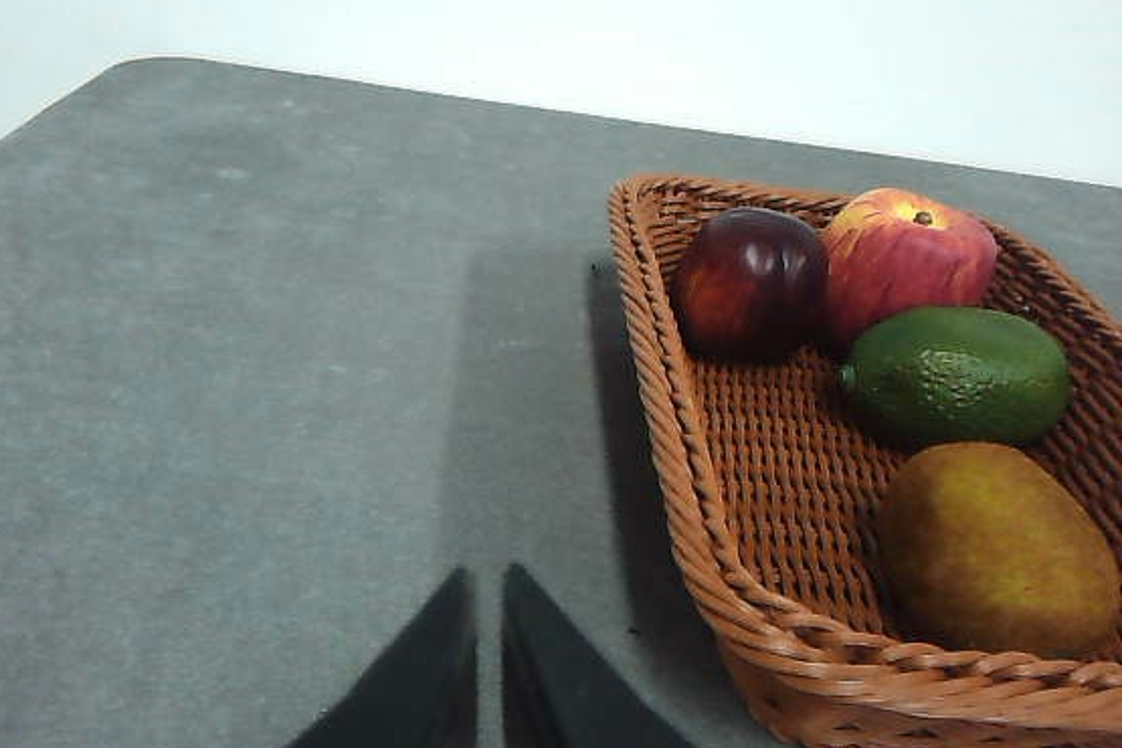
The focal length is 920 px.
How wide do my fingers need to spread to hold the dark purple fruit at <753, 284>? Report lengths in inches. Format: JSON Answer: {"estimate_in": 2.4}
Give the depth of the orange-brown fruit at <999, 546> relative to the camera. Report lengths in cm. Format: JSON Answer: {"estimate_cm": 25.0}
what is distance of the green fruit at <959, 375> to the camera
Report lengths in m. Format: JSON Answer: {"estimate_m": 0.331}
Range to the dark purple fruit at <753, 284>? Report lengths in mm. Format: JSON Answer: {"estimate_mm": 368}
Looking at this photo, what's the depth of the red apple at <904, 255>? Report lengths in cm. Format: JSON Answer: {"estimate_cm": 37.0}
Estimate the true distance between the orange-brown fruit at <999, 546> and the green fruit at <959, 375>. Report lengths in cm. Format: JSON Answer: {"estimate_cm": 9.8}
